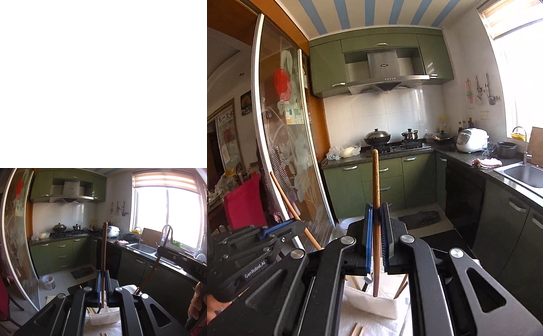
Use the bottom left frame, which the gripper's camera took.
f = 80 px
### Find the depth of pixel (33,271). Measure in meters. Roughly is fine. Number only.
1.11

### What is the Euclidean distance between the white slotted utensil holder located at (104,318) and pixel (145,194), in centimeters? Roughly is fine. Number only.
187

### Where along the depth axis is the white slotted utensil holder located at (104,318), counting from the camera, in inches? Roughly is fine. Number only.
9

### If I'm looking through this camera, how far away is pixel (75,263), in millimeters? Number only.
1775

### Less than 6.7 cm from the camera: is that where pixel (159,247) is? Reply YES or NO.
NO

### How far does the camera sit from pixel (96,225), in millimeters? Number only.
2187

